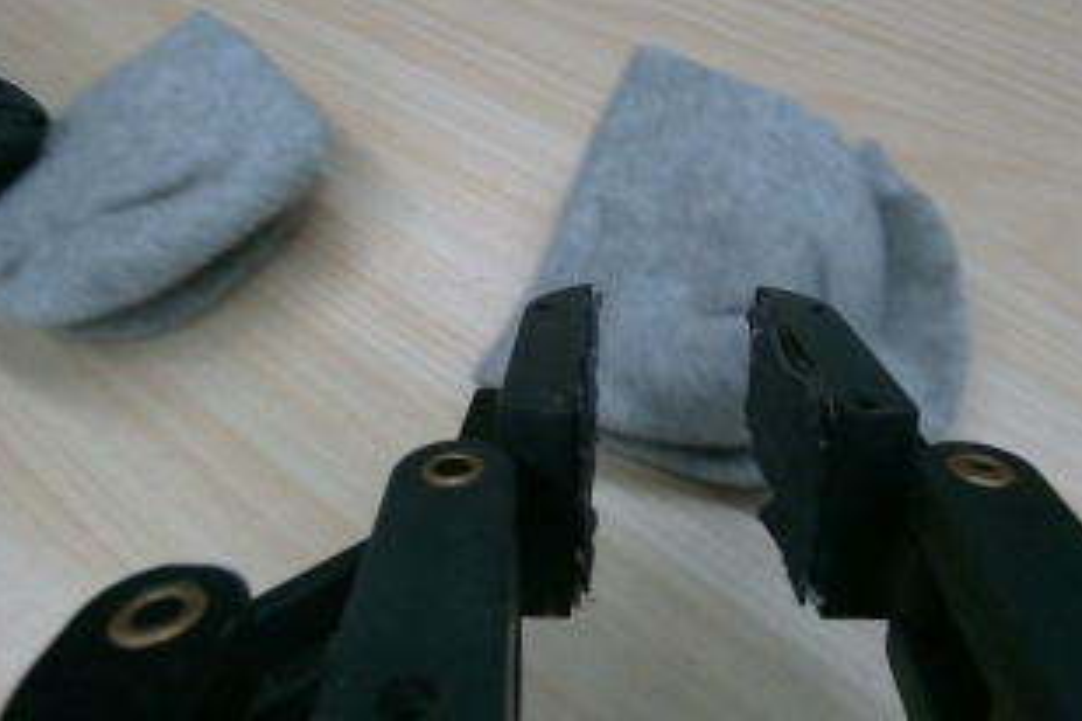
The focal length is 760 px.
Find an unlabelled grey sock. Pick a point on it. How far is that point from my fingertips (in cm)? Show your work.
Where the fingertips would meet: at (668, 345), depth ≈ 11.2 cm
Unlabelled grey sock: at (148, 211), depth ≈ 15.8 cm
Ahead = object depth − fingertip depth = 15.8 − 11.2 = 4.6 cm
Right of the fingertips ≈ -10.4 cm
Down from the fingertips ≈ -2.5 cm
Total distance = √(ahead² + right² + down²) = √(4.6² + (-10.4)² + (-2.5)²) = 11.6 cm
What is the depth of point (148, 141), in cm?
16.7
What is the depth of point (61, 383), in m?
0.154
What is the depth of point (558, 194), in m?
0.183
